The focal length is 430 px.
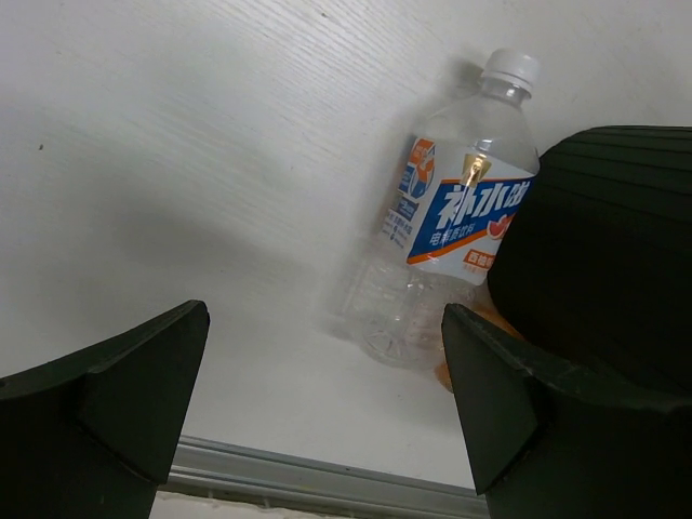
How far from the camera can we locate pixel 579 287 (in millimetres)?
246

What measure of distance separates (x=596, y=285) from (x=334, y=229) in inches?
6.22

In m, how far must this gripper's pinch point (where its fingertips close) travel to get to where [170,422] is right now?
0.06

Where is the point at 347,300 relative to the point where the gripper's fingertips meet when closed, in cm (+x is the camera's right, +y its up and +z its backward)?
(1.2, -1.0, -15.9)

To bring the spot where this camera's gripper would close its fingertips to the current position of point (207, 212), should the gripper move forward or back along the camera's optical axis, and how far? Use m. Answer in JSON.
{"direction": "forward", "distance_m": 0.105}

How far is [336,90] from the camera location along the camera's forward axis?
0.25 m

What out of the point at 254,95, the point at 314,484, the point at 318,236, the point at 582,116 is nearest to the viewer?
the point at 254,95

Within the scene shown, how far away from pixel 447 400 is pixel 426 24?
0.30 metres

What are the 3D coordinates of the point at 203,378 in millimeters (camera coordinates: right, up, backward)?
(-95, -82, -299)

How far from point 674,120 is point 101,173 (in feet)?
1.36

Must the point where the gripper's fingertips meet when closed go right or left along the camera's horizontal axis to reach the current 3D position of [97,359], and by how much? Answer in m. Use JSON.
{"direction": "left", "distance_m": 0.047}

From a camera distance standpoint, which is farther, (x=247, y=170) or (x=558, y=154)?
(x=558, y=154)

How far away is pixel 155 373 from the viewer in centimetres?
11.0

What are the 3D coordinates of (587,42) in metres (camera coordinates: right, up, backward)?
(0.169, 0.150, -0.284)

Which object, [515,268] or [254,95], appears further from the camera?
[515,268]

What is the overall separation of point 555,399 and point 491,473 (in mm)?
40

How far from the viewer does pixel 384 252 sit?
0.992 feet

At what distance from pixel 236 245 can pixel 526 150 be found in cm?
18.0

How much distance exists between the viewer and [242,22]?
0.724 ft

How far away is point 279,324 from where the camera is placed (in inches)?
11.81

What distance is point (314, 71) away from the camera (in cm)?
24.1

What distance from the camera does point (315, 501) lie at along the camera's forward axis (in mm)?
385

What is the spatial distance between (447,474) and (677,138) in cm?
35.2

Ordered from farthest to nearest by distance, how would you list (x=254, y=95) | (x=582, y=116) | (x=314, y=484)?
(x=314, y=484) > (x=582, y=116) > (x=254, y=95)

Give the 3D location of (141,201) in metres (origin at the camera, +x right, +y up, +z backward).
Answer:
(-0.112, 0.035, -0.241)

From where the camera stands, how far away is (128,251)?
24.9cm

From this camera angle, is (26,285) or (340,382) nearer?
(26,285)
